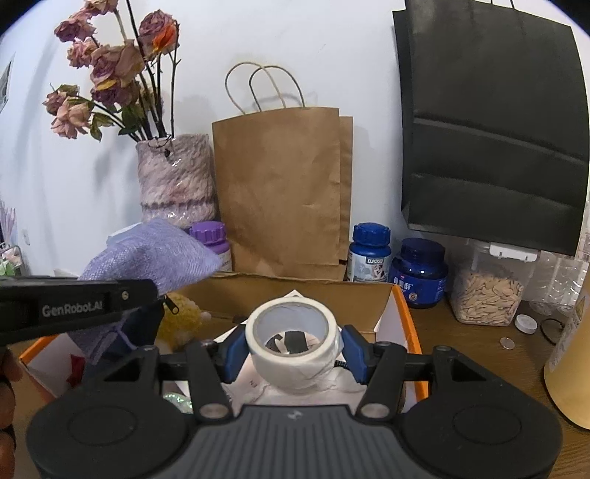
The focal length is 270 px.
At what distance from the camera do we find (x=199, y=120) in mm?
426

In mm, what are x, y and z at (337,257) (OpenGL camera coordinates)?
(57, 12, -375)

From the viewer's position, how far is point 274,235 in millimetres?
382

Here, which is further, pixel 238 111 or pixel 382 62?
pixel 238 111

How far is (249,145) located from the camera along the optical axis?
35.8cm

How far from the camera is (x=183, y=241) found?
203 millimetres

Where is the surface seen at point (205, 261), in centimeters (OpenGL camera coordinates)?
(-7.1, 0.4, -20.9)

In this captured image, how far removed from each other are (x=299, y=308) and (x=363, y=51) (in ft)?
1.284

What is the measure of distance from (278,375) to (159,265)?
0.114 metres

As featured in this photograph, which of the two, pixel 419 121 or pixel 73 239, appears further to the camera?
pixel 73 239

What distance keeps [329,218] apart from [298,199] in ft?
0.154

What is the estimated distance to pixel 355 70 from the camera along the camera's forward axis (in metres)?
0.326

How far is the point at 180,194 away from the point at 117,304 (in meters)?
0.303

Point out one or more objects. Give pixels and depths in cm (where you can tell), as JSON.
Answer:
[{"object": "white tape roll", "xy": [295, 365], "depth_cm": 11.5}, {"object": "purple-lidded jar", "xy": [212, 240]}, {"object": "box", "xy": [406, 313], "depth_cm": 22.9}, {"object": "yellow flask", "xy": [572, 361]}, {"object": "seed container", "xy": [487, 291], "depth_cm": 29.2}]

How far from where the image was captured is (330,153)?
33.3 centimetres

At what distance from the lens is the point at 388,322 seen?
272 mm

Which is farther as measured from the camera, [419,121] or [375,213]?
[375,213]

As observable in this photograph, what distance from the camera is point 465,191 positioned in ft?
0.830
